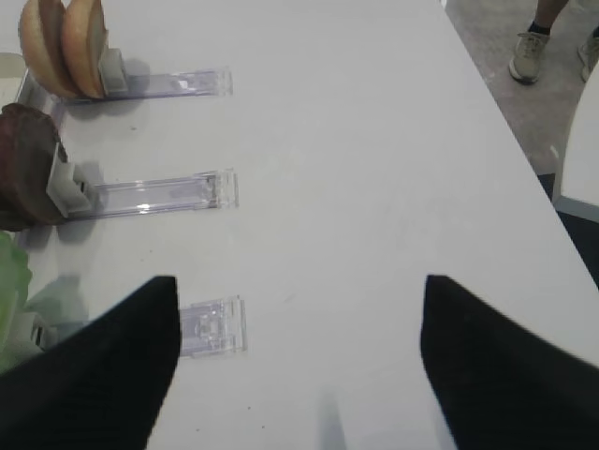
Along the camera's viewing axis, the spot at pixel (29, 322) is 26 centimetres out.
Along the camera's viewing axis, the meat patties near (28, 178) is 29 centimetres out.
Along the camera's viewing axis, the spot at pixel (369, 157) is 41 centimetres out.
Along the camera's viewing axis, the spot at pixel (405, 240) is 36 centimetres out.
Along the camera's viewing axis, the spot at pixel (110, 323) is 9 centimetres out.
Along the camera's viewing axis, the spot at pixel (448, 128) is 43 centimetres out.
